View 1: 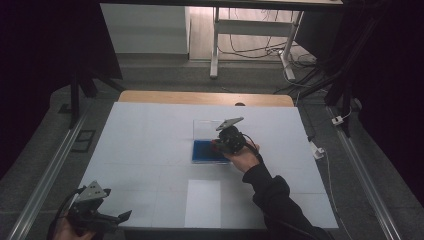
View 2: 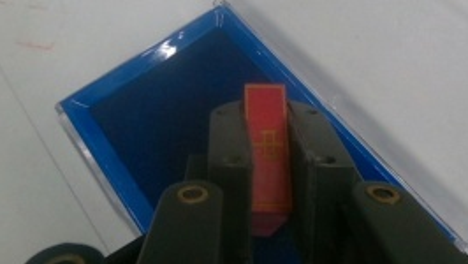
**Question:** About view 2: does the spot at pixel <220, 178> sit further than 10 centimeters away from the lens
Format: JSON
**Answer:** {"answer": false}

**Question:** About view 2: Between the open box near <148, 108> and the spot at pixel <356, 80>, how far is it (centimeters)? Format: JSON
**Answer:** {"answer_cm": 9}

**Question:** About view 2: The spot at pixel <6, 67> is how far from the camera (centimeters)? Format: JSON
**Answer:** {"answer_cm": 18}

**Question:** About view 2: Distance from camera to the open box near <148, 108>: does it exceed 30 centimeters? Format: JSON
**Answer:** {"answer": false}

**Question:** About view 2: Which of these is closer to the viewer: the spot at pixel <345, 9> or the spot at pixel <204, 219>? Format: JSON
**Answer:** {"answer": "spot at pixel <204, 219>"}

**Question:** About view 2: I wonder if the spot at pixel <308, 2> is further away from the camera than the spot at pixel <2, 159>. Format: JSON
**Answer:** {"answer": true}

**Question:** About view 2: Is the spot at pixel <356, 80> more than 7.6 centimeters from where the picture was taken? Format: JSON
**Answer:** {"answer": true}

